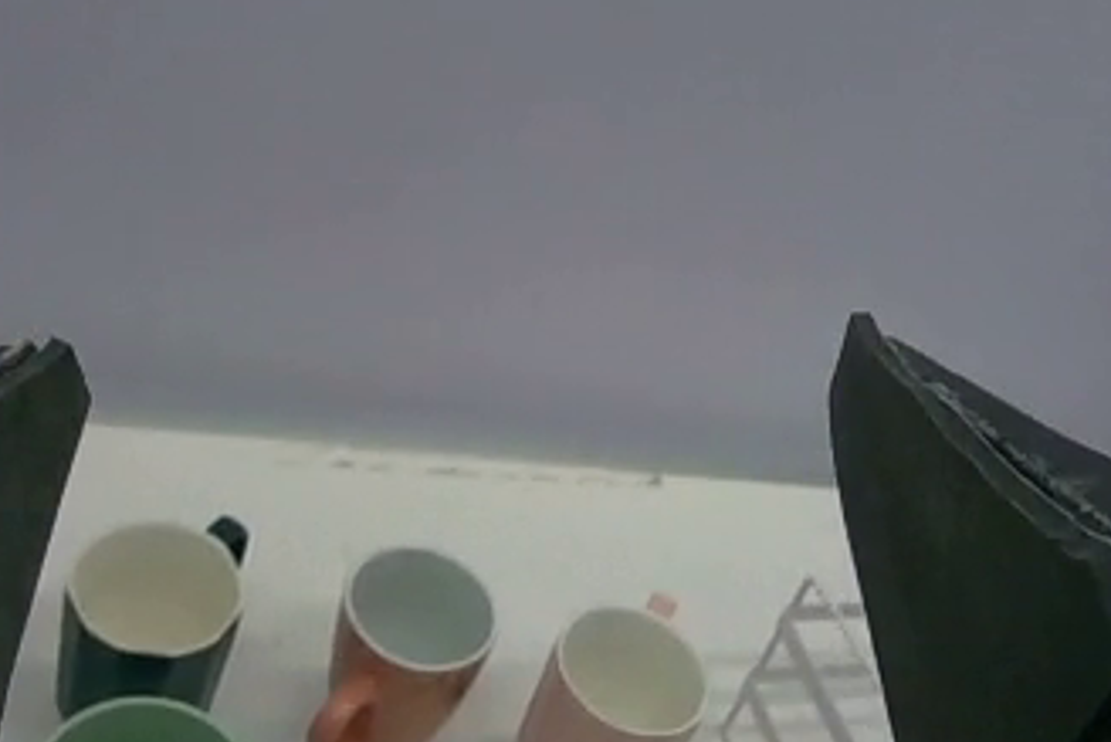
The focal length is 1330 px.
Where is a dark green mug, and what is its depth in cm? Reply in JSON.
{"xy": [157, 591], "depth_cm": 63.3}
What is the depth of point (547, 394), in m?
0.968
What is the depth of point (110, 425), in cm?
90.8
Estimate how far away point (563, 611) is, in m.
0.837
